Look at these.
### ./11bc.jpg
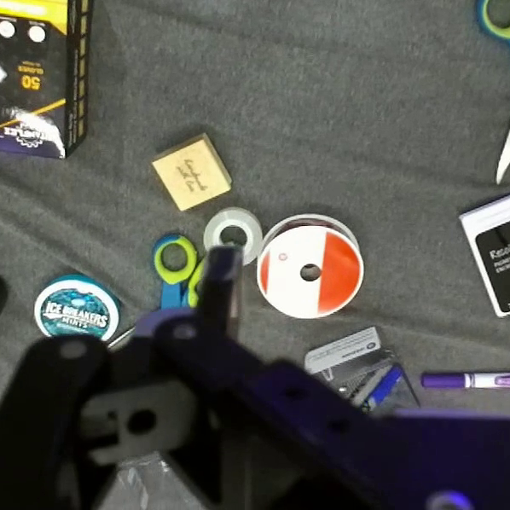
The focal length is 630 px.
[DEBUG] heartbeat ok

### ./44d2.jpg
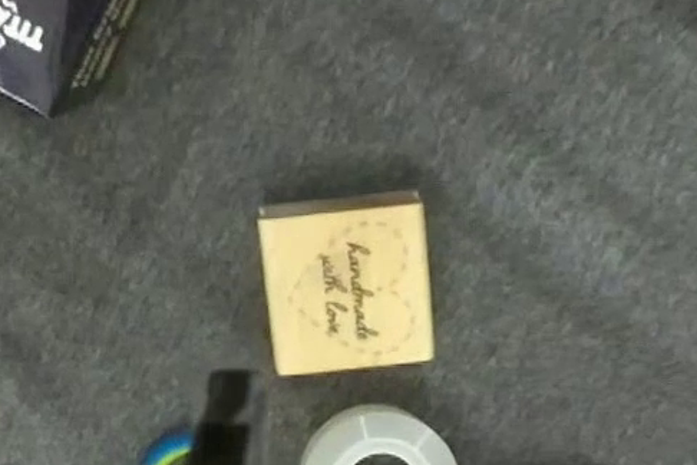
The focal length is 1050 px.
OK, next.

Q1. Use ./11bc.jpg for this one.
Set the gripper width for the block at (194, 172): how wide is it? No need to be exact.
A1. Looks like 5 cm.

